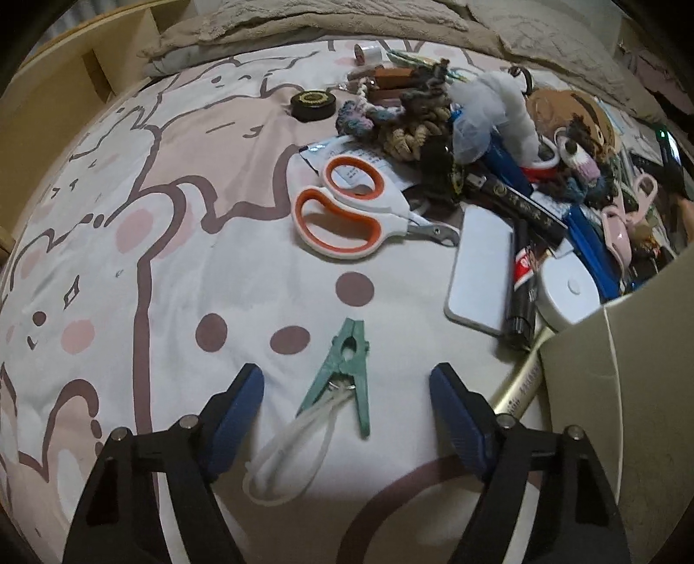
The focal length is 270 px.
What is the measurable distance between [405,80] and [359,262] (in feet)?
0.60

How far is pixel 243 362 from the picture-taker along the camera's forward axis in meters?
0.12

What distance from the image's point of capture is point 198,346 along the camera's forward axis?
0.12 metres

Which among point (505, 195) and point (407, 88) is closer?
point (505, 195)

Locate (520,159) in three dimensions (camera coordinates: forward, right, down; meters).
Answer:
(0.144, 0.128, -0.101)

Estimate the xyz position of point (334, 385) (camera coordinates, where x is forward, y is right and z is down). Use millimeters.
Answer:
(116, -5, 40)

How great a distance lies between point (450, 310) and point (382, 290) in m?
0.04

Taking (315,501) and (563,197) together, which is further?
(563,197)

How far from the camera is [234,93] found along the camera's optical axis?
0.26 m

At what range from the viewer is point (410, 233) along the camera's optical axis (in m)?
0.15

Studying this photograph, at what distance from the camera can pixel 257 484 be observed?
0.09 metres

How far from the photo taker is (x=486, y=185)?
5.96 inches

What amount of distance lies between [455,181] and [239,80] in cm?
38.0

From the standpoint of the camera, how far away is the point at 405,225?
0.14 m

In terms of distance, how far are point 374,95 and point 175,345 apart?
24.9cm

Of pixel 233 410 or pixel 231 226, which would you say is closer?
pixel 233 410

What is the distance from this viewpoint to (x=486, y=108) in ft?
0.38

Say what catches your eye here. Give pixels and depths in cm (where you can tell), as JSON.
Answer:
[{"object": "printed bedsheet", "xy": [182, 269], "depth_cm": 14.2}, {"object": "green clothespin", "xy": [345, 369], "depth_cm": 11.6}, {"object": "beige container wall", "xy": [616, 391]}, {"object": "black marker", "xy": [523, 295], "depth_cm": 11.4}, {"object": "white phone", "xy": [482, 278], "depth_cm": 13.5}, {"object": "round white case", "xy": [568, 295], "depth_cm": 11.6}]
